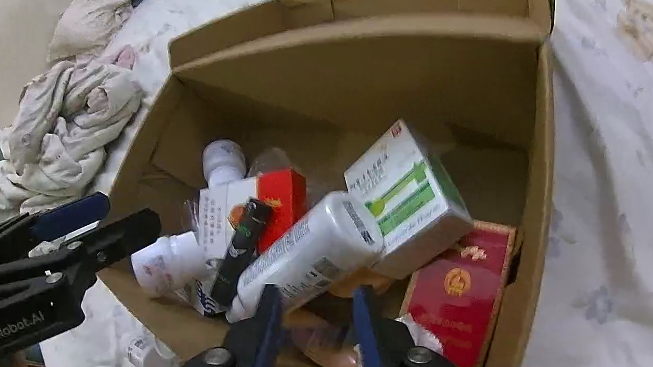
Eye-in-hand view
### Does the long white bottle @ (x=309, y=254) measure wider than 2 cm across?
yes

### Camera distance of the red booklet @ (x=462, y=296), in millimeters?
159 mm

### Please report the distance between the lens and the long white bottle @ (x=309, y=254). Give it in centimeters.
15.4 cm

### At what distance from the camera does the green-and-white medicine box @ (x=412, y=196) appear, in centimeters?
16.0 cm

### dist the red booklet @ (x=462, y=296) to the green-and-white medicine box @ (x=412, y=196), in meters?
0.062 m

